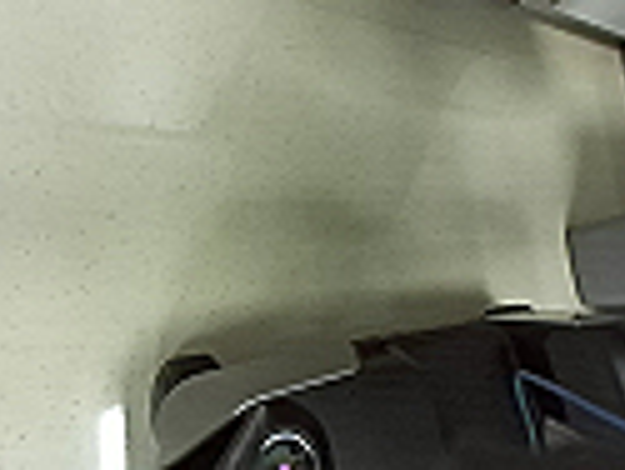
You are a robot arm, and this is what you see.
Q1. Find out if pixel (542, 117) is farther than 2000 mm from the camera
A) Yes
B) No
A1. B) No

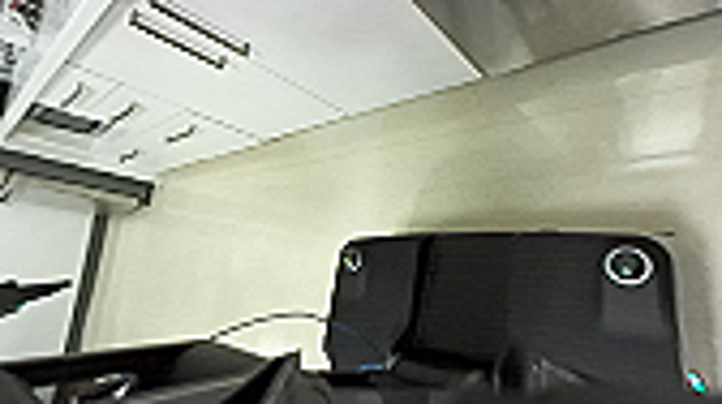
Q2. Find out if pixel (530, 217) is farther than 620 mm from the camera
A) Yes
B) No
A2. A) Yes

